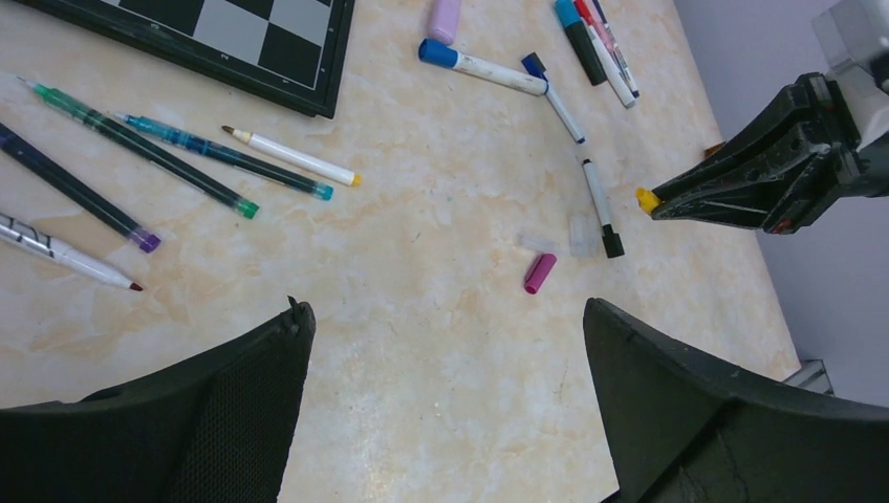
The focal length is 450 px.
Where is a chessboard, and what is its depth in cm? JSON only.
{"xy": [266, 44], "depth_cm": 28.0}
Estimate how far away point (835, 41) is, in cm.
23.7
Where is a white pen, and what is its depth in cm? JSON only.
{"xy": [282, 152], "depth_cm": 28.2}
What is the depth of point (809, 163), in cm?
27.6
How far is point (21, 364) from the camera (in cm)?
19.6
